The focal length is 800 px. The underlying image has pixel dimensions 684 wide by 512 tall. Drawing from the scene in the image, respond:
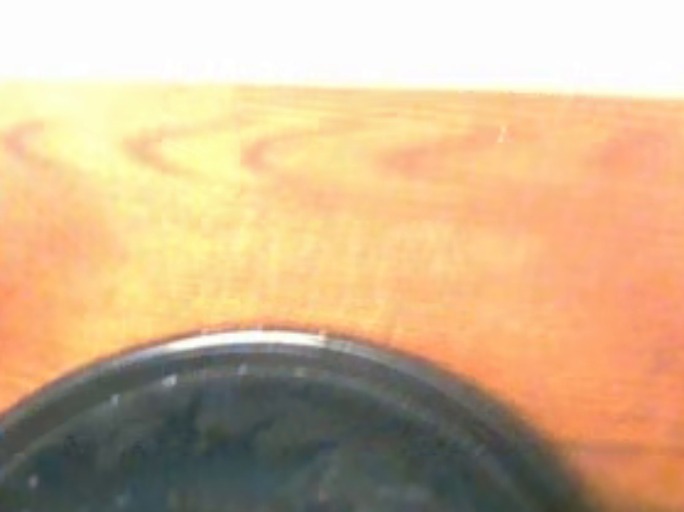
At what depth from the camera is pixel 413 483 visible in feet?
1.26

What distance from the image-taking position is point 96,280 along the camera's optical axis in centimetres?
50.5

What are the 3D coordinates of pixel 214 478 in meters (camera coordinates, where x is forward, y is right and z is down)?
(0.395, -0.064, 0.112)

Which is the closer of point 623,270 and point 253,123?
point 623,270

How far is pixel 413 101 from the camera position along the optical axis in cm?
59.2

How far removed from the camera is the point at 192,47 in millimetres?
627

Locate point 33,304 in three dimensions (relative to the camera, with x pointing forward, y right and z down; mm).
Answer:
(496, -196, 31)

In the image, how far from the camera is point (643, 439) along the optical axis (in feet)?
1.28

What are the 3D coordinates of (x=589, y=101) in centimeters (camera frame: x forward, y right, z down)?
(57.0, 17.5, -10.9)

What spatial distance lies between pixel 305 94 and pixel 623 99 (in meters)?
0.23

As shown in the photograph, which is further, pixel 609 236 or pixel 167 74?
pixel 167 74

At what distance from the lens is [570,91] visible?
1.901 ft

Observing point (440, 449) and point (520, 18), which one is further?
point (520, 18)

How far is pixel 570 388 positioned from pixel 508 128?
214 millimetres

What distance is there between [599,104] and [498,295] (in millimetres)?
190

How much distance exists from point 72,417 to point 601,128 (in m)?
0.39

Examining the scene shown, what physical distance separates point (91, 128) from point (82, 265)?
0.486 ft

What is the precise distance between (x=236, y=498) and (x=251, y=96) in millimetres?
337

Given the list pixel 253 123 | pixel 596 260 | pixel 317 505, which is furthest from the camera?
pixel 253 123

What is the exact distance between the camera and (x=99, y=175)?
577 millimetres

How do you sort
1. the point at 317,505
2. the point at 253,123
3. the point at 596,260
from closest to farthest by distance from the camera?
the point at 317,505 → the point at 596,260 → the point at 253,123

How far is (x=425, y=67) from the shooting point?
0.60 m

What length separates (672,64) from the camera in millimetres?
572
